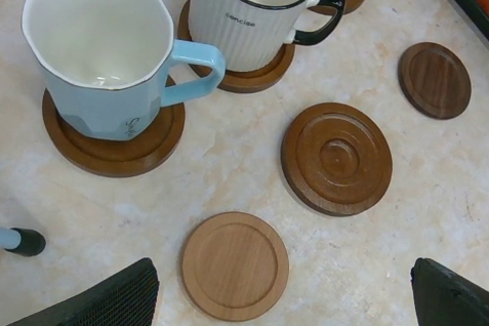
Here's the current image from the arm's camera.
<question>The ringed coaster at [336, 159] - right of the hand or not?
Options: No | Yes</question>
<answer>Yes</answer>
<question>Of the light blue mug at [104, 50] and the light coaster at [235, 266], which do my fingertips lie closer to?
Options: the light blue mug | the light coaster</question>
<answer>the light coaster</answer>
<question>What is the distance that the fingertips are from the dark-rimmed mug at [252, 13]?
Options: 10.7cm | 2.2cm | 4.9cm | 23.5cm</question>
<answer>23.5cm</answer>
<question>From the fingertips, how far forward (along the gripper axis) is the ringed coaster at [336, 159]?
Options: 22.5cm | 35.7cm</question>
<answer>22.5cm</answer>
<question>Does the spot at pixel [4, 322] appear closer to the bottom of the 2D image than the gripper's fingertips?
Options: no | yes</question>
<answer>yes</answer>
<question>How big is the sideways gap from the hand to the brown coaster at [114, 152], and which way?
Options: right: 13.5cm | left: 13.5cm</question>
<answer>left: 13.5cm</answer>
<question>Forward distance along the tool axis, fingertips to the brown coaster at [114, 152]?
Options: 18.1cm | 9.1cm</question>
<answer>18.1cm</answer>
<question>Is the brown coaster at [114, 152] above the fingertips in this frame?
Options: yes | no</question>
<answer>yes</answer>
